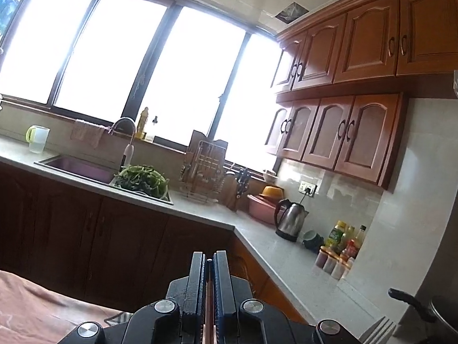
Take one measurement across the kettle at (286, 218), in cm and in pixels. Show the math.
Actual size ≈ 19.1 cm
Edges: (274, 213), (302, 225)
Size in the image = sqrt((302 - 274)^2 + (225 - 213)^2) = 30 px
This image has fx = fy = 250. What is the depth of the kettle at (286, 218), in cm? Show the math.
Depth = focal length * actual size / size in the image = 250 * 19.1 / 30 = 159.2 cm
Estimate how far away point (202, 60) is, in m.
1.818
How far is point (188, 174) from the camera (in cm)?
160.4
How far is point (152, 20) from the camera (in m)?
1.637
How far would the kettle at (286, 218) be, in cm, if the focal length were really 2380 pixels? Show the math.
Depth = focal length * actual size / size in the image = 2380 * 19.1 / 30 = 1515.3 cm
